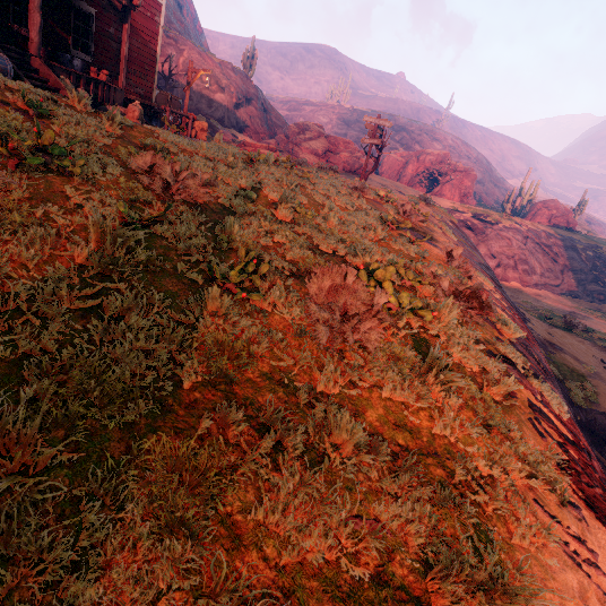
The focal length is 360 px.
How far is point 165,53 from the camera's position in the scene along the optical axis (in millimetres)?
28858

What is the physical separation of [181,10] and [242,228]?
5530 cm

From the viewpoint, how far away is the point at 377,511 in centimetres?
268

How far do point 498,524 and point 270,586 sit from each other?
2.21 meters

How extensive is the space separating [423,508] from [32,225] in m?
4.36

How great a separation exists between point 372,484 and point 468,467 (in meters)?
1.17

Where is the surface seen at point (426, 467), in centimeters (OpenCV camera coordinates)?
(107, 141, 325)

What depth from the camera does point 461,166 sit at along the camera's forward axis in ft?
137

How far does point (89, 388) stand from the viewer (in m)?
2.37

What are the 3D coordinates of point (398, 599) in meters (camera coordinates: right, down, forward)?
(0.57, 1.76, 2.28)

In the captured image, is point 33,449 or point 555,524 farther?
point 555,524

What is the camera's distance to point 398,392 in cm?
375

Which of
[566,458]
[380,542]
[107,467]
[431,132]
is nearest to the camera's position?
[107,467]

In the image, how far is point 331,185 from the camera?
1159cm

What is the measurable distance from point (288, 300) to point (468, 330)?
2952 millimetres

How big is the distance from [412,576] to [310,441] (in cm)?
102

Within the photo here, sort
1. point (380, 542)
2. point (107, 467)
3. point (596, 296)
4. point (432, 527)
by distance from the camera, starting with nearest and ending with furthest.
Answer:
point (107, 467) → point (380, 542) → point (432, 527) → point (596, 296)

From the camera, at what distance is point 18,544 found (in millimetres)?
1529

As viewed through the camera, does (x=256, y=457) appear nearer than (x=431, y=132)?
Yes

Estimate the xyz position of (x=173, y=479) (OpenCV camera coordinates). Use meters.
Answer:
(-0.74, 1.00, 2.09)

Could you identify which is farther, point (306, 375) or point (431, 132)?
point (431, 132)

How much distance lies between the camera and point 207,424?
249cm

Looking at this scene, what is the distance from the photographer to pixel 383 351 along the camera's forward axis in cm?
422
